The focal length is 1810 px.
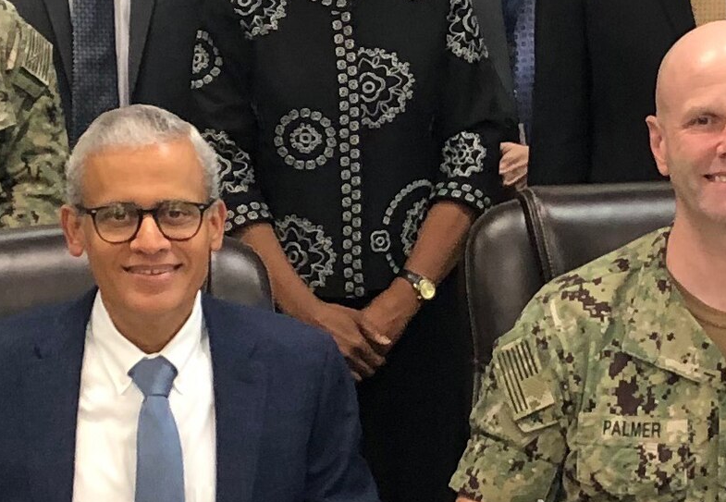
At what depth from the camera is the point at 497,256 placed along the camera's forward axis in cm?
262

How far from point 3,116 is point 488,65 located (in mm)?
919

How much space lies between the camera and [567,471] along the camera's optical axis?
233 cm

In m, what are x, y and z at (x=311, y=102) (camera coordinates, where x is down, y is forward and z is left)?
(-0.28, 3.35, 0.10)

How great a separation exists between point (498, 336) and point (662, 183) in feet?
1.23

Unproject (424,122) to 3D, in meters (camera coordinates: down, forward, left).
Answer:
(-0.24, 3.41, -0.12)

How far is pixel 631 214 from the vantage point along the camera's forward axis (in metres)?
2.66

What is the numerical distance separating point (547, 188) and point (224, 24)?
95cm

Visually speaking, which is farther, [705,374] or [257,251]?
[257,251]

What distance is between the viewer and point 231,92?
338cm

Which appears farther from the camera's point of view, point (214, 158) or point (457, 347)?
point (457, 347)

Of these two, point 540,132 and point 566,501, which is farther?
point 540,132

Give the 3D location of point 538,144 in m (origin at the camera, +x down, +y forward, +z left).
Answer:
(-0.20, 3.37, -0.33)

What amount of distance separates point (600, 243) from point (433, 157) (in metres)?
0.84

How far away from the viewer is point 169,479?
7.45ft

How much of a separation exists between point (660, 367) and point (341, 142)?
3.94ft

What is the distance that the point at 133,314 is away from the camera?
234cm

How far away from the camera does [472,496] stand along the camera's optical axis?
232 cm

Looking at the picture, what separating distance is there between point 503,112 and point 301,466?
125 cm

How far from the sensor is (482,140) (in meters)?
3.40

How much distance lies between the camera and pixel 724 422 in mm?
2253
